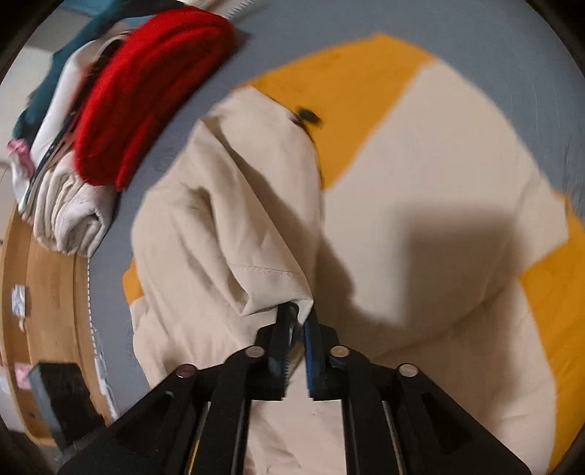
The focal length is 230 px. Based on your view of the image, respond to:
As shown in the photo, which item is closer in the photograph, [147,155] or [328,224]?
[328,224]

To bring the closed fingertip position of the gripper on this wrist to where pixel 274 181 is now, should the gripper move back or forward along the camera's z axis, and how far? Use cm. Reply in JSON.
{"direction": "forward", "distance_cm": 3.4}

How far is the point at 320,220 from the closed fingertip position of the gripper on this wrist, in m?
0.063

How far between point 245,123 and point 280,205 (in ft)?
0.306

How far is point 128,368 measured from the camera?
38.2cm

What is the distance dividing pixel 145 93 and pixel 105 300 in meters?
0.626

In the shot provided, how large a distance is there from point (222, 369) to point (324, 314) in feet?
0.280

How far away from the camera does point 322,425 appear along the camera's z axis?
0.125m

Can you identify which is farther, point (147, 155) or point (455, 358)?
point (147, 155)

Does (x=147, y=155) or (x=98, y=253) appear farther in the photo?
(x=98, y=253)

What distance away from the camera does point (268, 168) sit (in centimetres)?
16.6

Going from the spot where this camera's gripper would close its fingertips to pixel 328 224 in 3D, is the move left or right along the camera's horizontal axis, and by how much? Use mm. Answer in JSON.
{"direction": "right", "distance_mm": 23}

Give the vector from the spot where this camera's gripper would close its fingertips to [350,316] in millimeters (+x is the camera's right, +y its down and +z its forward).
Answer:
(35, 7, 6)

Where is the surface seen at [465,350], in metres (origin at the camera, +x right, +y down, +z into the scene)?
(0.099, 0.059, 0.093)

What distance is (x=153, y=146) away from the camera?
46.4 centimetres

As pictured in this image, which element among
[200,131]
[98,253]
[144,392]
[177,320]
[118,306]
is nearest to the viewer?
[200,131]

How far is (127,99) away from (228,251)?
482 millimetres

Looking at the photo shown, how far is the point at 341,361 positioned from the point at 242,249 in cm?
8.9

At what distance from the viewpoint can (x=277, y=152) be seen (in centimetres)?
16.3

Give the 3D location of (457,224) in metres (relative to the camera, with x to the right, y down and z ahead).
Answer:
(0.096, -0.014, 0.106)

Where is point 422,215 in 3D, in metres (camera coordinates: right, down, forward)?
(0.077, -0.020, 0.119)

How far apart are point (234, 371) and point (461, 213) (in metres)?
0.140

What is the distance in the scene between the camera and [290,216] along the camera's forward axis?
156 millimetres

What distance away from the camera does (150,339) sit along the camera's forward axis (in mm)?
253

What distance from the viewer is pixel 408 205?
12.4 centimetres

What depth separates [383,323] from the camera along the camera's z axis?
0.123 metres

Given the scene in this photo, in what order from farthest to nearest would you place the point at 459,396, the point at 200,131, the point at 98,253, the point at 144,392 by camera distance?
the point at 98,253, the point at 144,392, the point at 200,131, the point at 459,396
